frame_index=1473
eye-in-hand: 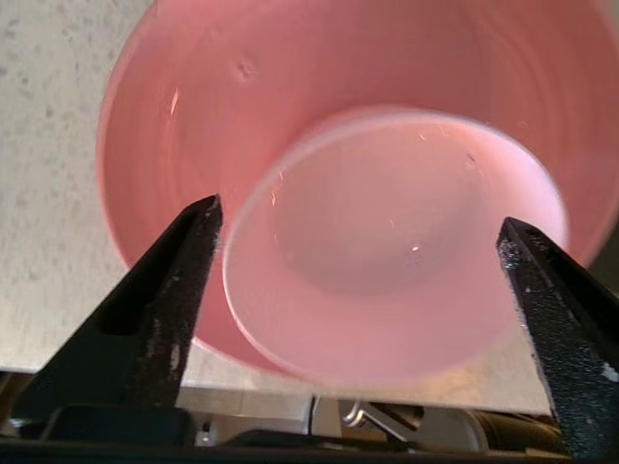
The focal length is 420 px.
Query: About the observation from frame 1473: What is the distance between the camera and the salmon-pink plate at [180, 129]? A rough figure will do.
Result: 7in.
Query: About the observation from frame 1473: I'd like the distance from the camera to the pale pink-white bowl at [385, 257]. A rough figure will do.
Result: 8in.
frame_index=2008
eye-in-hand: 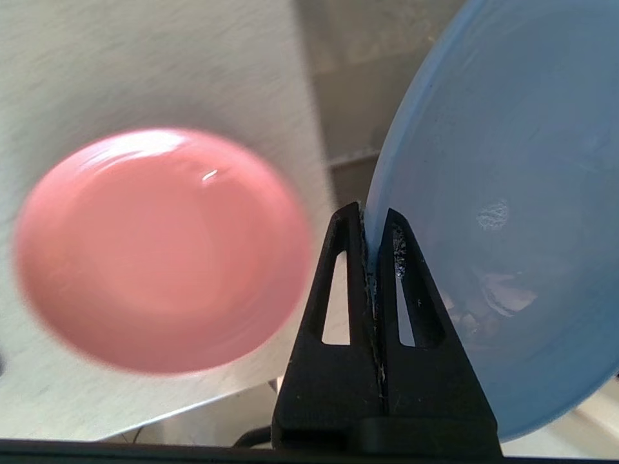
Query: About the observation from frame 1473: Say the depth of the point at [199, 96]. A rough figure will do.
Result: 6in.
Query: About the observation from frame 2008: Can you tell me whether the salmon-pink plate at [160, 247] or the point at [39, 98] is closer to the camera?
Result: The point at [39, 98].
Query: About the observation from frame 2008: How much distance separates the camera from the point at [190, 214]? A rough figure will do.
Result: 12in.
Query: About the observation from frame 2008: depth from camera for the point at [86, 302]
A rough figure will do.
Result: 12in.
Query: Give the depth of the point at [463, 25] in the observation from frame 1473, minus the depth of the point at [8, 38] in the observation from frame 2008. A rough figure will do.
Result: -4in.
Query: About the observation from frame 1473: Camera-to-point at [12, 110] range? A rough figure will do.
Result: 7in.
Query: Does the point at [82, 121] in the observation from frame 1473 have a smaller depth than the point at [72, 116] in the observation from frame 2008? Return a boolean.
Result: True
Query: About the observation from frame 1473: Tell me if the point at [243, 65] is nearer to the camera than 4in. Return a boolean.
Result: False
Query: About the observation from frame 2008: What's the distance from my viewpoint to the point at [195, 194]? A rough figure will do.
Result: 12in.
